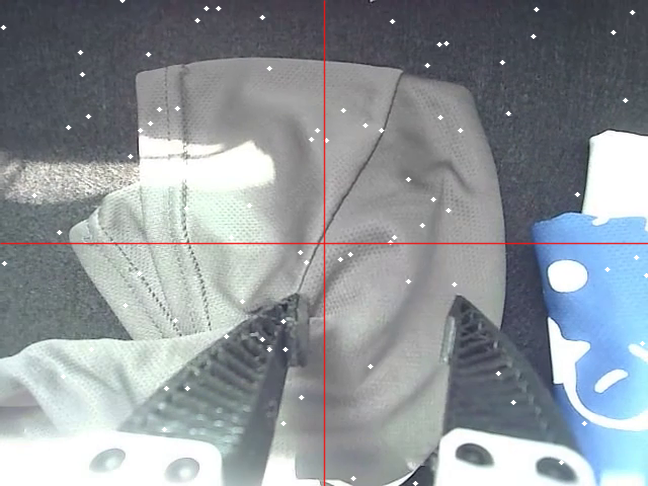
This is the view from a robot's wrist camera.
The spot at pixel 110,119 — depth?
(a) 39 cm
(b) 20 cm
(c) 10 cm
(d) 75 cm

(b)

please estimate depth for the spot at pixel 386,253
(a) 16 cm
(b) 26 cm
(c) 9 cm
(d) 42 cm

(a)

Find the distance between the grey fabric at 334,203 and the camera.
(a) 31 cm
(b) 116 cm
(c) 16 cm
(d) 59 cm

(c)

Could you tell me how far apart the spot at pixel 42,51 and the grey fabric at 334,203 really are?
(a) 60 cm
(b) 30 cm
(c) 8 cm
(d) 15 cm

(d)

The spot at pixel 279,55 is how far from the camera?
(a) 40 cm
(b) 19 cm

(b)

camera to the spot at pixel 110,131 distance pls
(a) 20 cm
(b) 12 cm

(a)

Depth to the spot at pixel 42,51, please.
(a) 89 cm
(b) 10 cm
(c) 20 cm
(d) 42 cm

(c)

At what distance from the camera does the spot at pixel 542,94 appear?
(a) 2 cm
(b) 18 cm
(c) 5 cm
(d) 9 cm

(b)

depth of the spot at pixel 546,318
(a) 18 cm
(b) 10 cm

(a)

